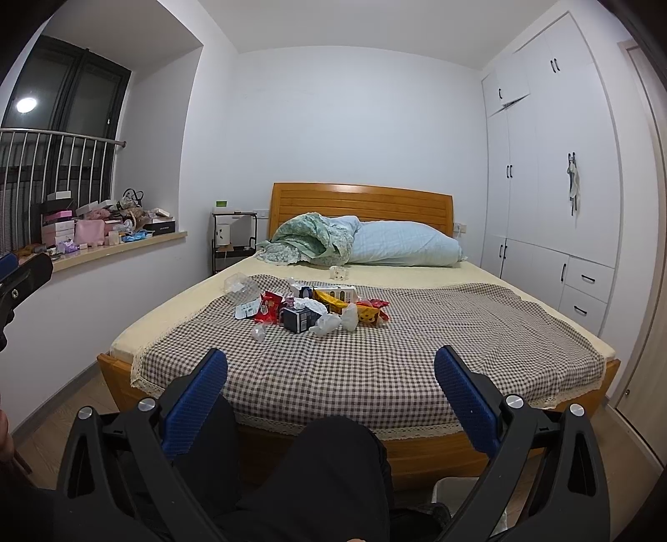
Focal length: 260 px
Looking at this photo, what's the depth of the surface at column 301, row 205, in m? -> 2.286 m
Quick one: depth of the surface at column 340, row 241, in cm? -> 152.0 cm
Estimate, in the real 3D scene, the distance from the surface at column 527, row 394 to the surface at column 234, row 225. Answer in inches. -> 93.5 in
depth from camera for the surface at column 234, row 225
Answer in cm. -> 222.2 cm
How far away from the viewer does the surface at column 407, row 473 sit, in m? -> 0.498 m
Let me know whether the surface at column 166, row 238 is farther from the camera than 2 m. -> No
